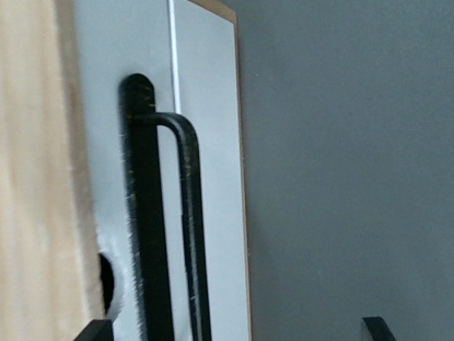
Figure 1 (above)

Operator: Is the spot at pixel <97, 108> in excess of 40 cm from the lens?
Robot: no
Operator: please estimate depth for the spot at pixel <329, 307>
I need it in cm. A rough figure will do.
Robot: Roughly 37 cm from the viewpoint.
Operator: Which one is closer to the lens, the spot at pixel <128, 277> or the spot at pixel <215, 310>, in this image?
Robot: The spot at pixel <128, 277> is the nearer one.
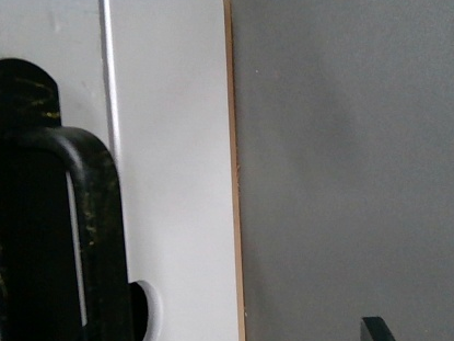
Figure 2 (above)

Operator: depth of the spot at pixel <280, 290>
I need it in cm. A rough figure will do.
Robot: The camera is 28 cm from the spot at pixel <280, 290>.
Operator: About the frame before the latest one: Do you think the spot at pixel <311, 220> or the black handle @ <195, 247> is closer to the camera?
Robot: The black handle @ <195, 247>, I think.
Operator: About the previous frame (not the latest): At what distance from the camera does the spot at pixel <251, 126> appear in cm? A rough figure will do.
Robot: Its depth is about 38 cm.
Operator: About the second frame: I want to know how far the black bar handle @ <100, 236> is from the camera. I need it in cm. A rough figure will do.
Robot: That's 13 cm.
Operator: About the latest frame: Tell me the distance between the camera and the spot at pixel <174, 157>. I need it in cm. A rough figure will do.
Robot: Roughly 21 cm.
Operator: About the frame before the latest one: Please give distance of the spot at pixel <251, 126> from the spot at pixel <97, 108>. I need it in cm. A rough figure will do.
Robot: It comes to 19 cm.
